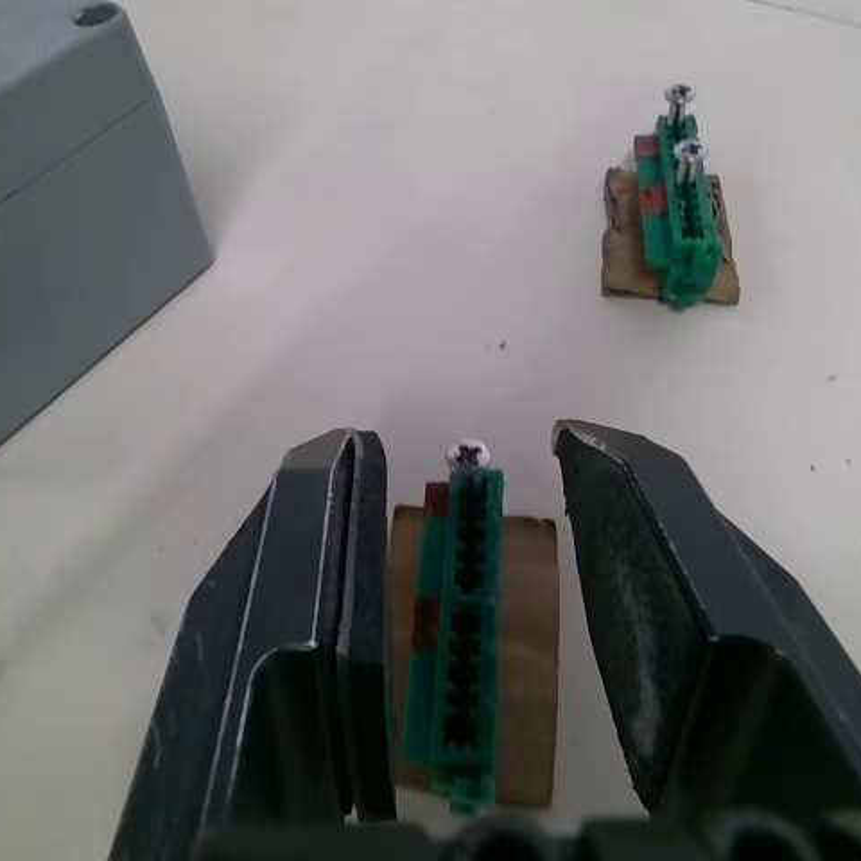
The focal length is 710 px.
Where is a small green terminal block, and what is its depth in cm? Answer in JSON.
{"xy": [454, 686], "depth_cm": 8.8}
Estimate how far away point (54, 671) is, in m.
0.106
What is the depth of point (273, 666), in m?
0.059
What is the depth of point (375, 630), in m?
0.063
